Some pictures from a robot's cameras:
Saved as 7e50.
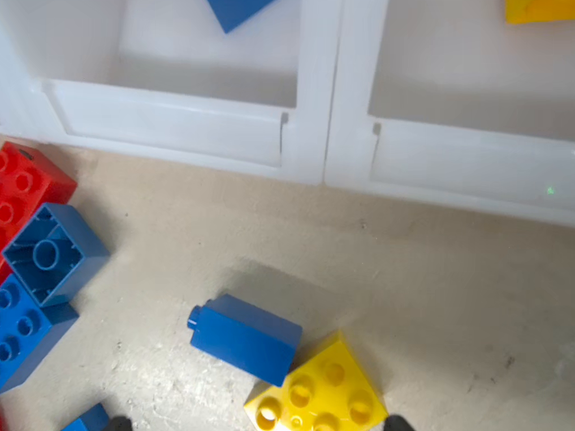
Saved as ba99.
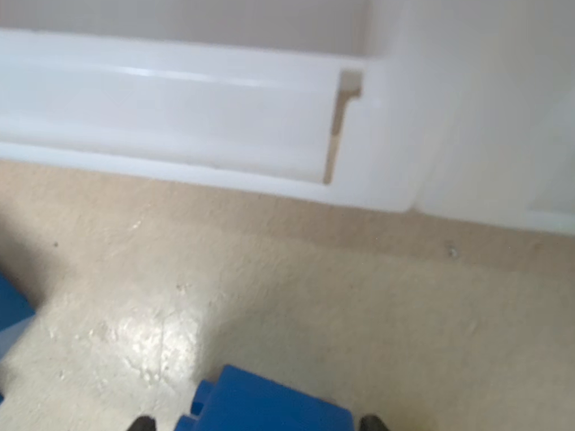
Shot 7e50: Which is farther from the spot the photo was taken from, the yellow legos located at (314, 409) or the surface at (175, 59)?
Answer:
the surface at (175, 59)
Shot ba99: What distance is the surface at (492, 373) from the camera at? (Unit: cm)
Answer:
10.5 cm
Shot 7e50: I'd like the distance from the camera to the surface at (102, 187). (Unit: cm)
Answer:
18.6 cm
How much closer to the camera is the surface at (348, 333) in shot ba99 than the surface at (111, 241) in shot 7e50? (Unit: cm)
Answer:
7.7 cm
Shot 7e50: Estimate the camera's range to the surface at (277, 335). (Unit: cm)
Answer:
14.5 cm
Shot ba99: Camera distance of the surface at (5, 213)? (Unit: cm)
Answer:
11.2 cm
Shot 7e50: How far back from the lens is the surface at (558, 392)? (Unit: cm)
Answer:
15.7 cm
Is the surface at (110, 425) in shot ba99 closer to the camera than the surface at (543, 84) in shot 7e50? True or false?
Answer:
true
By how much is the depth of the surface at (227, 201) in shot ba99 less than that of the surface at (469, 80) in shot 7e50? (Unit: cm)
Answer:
5.7 cm
